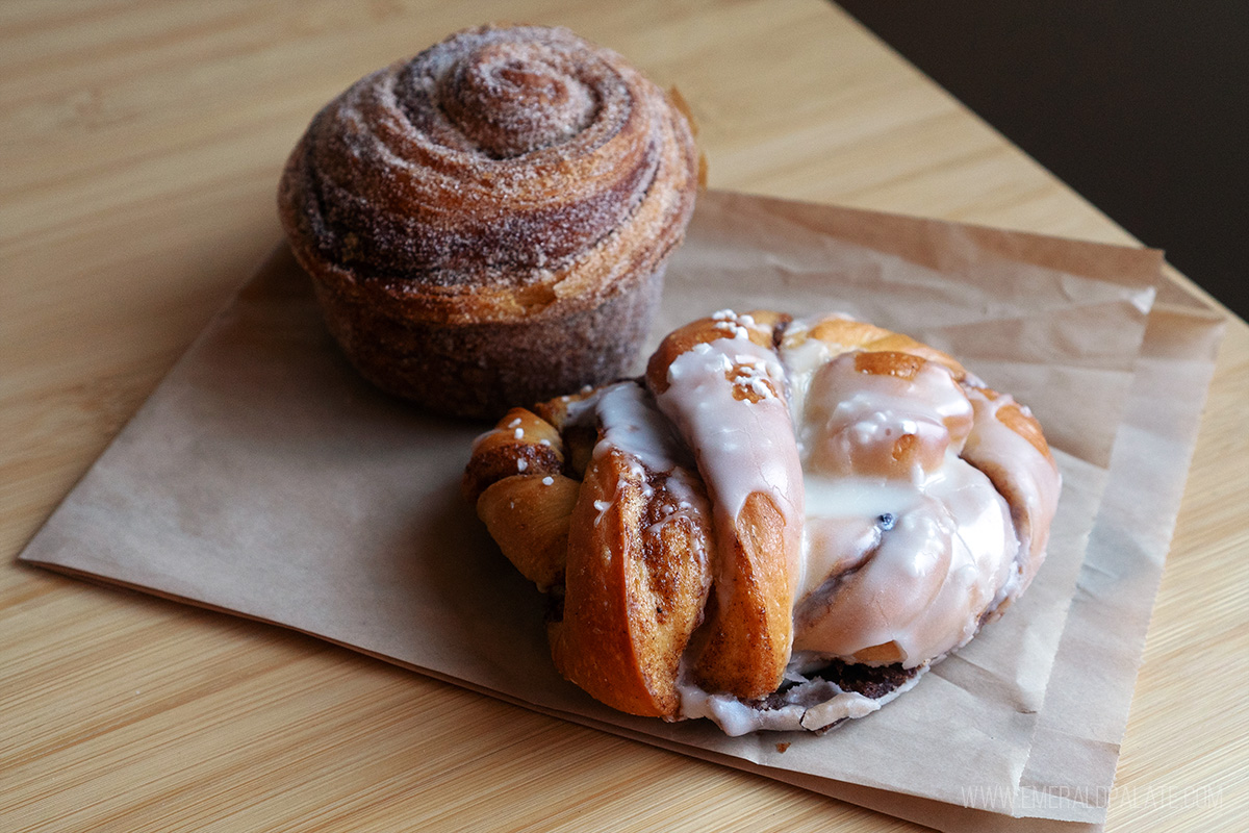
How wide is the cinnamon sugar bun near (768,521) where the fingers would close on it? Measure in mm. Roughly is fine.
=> Approximately 115 mm.
